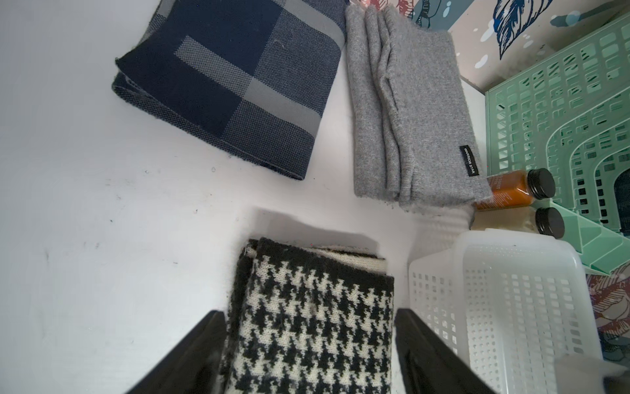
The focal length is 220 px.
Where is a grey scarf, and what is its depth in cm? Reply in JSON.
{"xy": [409, 112], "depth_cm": 31.7}
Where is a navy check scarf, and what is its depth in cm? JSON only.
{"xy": [231, 85], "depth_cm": 26.2}
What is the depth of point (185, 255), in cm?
23.0
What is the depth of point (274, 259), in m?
0.211
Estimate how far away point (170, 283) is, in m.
0.221
